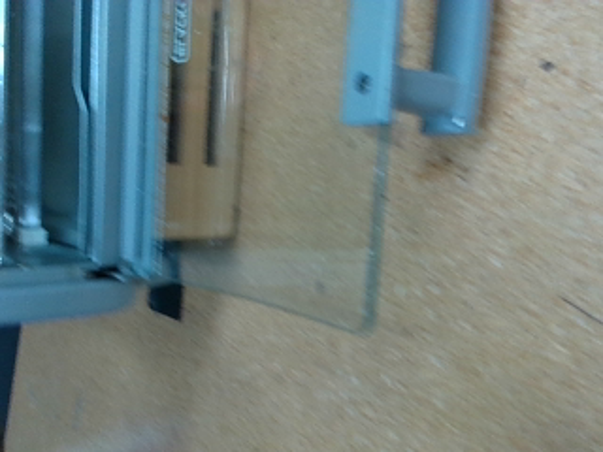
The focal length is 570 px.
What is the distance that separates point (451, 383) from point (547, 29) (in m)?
0.144

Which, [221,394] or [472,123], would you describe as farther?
[221,394]

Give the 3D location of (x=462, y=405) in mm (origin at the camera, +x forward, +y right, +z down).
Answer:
(239, 62, 75)

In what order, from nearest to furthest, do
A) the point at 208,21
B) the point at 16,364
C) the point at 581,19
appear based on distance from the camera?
the point at 581,19, the point at 208,21, the point at 16,364

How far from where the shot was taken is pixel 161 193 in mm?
300

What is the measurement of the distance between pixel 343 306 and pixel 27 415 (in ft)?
1.923

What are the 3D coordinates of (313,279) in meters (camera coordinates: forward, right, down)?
(0.306, 0.001, 0.029)

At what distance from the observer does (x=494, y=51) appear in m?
0.226

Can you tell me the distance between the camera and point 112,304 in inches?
12.16

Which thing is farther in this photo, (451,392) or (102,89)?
(102,89)

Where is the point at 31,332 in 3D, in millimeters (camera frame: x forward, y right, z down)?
(688, -332, 127)

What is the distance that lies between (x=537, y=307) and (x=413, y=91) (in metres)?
0.092

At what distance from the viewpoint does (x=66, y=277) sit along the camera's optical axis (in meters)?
0.299

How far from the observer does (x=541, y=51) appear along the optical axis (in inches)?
8.37

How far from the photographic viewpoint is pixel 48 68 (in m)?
0.381

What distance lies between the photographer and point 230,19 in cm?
34.0

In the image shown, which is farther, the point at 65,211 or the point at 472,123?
the point at 65,211

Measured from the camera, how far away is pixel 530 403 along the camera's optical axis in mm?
217

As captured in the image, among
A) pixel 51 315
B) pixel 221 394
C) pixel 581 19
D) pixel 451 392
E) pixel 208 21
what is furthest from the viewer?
pixel 221 394

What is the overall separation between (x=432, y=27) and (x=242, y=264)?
0.189 metres

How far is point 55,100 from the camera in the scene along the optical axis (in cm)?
37.6

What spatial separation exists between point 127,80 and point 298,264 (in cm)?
13.4

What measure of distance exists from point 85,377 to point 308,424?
1.082 feet
